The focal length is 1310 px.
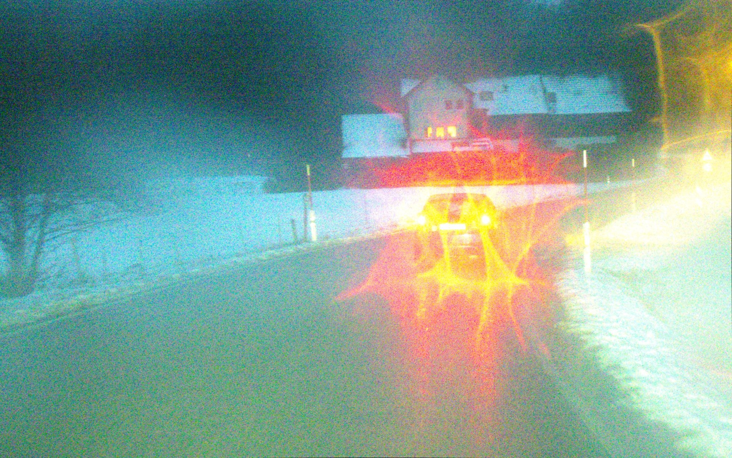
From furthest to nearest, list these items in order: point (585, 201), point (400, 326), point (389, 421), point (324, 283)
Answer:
point (585, 201) → point (324, 283) → point (400, 326) → point (389, 421)

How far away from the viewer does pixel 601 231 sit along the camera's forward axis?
23.9 m

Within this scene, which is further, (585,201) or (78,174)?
(78,174)

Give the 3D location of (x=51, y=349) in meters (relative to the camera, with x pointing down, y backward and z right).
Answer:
(1.25, -13.12, -3.13)

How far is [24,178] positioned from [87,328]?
23.1m

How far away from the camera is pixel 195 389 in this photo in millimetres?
10597

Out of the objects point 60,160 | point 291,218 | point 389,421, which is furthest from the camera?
point 291,218

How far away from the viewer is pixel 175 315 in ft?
54.6

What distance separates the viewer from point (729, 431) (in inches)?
354

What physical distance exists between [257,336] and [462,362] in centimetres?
295

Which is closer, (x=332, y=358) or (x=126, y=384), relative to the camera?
(x=126, y=384)

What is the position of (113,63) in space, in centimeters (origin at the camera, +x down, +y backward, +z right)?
(-466, -3814, -730)

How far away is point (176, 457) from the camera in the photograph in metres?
7.79

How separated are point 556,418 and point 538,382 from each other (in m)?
2.06

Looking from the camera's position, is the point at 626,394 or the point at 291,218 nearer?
the point at 626,394

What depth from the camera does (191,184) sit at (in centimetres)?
3762

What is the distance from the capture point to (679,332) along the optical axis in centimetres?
1627

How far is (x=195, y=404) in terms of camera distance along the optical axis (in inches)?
388

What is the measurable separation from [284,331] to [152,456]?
716cm

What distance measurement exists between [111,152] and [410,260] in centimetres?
1189

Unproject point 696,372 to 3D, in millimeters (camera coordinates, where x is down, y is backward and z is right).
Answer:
(1381, -12303, 3137)

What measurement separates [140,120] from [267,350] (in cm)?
2522

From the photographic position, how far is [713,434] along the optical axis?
8790 mm
